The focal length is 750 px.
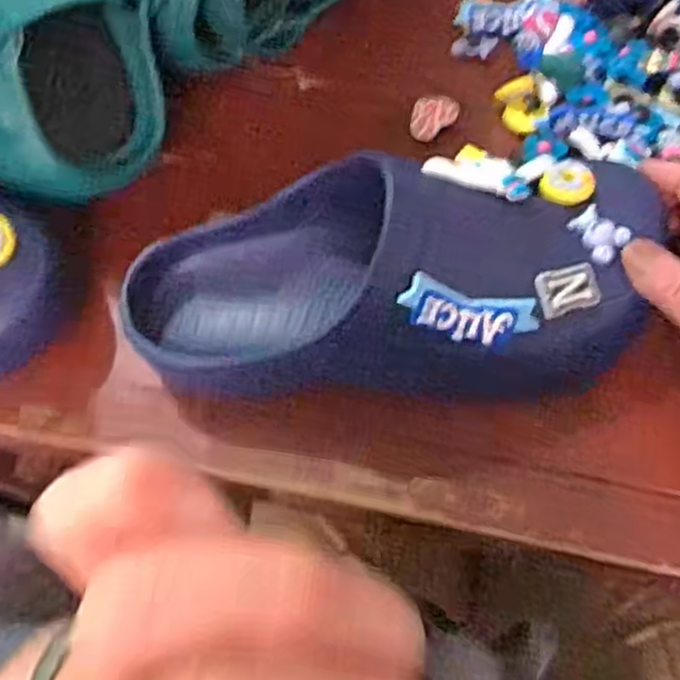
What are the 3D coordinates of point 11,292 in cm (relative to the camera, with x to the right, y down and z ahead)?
(-16.5, -2.5, 39.8)

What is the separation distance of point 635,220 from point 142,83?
274 mm

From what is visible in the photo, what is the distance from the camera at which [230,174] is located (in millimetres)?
456

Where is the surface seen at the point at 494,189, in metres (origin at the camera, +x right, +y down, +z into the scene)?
(0.070, -0.068, 0.329)

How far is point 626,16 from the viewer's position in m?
0.416

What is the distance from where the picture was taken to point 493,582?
0.660 m

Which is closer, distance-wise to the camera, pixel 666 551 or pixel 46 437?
pixel 666 551

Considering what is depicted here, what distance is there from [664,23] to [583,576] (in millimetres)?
444

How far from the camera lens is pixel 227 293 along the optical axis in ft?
1.259

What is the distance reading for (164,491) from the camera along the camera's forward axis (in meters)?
0.133

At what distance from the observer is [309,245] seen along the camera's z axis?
369 mm

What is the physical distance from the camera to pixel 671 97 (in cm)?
40.1

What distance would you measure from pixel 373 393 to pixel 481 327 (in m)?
0.071

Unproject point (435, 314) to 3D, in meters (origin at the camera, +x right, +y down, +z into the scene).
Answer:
(0.041, -0.011, 0.316)

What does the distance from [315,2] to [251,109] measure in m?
0.077

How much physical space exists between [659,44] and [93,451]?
0.377 meters

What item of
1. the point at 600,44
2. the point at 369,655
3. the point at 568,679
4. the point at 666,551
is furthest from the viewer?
the point at 568,679

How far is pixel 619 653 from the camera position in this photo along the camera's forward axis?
1.972 feet

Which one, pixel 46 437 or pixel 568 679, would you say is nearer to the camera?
pixel 46 437

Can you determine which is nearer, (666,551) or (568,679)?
(666,551)

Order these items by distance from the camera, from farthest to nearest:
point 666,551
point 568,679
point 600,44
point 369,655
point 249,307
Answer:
point 568,679 → point 600,44 → point 249,307 → point 666,551 → point 369,655

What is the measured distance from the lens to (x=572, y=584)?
633mm

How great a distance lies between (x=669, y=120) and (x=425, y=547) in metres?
0.427
